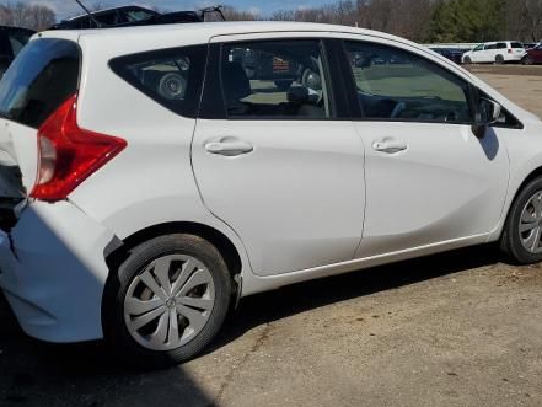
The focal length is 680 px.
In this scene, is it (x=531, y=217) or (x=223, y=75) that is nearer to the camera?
(x=223, y=75)

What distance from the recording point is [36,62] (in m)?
3.67

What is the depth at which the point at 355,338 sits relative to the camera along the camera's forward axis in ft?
12.8

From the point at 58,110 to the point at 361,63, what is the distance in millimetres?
1859

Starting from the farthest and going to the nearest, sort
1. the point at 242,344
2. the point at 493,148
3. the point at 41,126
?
the point at 493,148 > the point at 242,344 > the point at 41,126

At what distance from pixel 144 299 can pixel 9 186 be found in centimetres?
99

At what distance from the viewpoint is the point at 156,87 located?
3403 millimetres

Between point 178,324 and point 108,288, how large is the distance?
1.53ft

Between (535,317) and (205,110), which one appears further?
(535,317)

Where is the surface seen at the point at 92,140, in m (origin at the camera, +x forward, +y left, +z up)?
(3.17, 0.84, 0.30)

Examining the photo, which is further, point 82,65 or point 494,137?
point 494,137

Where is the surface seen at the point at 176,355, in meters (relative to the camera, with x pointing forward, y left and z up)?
(3.57, 0.50, -0.81)

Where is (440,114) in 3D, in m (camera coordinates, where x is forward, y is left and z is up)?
(4.42, -1.10, 0.58)

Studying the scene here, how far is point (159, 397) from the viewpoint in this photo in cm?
329

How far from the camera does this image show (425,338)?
3883mm

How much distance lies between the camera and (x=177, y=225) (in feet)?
11.2

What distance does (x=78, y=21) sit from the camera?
10.6 meters

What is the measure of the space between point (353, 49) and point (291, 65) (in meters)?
0.44

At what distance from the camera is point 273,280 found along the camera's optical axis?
3843mm

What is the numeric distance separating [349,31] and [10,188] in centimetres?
216

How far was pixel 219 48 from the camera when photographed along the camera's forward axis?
3.62m

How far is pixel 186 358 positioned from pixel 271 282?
64 cm

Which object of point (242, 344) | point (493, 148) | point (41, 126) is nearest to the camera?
point (41, 126)
